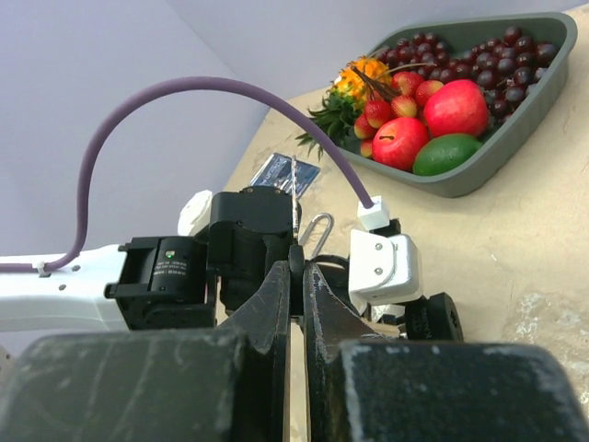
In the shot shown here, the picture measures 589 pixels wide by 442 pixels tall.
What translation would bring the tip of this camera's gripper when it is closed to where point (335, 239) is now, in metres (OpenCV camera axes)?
(0.052, 0.002, 0.401)

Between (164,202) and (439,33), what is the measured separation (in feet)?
2.168

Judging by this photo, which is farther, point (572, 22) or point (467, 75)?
point (467, 75)

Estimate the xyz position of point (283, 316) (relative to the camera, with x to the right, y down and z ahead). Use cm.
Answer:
(-0.4, 2.2, 8.9)

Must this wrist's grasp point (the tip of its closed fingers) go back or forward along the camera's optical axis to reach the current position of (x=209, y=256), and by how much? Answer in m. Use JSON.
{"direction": "forward", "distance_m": 0.118}

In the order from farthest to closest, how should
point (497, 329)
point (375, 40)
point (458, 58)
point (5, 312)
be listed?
point (375, 40) > point (458, 58) > point (497, 329) > point (5, 312)

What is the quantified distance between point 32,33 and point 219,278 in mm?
714

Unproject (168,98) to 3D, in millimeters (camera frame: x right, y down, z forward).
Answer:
(-313, -300, 847)

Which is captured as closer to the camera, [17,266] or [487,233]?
[17,266]

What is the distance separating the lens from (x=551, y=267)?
1.102 ft

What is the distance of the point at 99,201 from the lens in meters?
0.768

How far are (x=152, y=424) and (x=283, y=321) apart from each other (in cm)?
5.8

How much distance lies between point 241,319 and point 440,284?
359mm

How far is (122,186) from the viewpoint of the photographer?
79.4cm

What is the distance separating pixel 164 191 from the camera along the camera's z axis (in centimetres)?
85.2

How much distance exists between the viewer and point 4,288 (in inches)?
10.98

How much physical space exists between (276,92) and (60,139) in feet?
1.665

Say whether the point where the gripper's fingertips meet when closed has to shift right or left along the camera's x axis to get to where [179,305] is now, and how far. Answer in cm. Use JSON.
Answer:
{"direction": "left", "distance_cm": 9.1}

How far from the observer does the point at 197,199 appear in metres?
0.685

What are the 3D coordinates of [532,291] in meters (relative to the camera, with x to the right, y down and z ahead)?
(0.216, 0.061, 0.336)

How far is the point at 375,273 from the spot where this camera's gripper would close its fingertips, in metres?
0.109

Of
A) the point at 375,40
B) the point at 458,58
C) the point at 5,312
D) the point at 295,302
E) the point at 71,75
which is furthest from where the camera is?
the point at 71,75

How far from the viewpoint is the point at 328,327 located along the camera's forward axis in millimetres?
81

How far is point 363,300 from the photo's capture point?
0.259 metres

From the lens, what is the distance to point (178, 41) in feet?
2.796

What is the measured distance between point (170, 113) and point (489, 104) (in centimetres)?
69.1

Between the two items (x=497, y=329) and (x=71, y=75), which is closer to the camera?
(x=497, y=329)
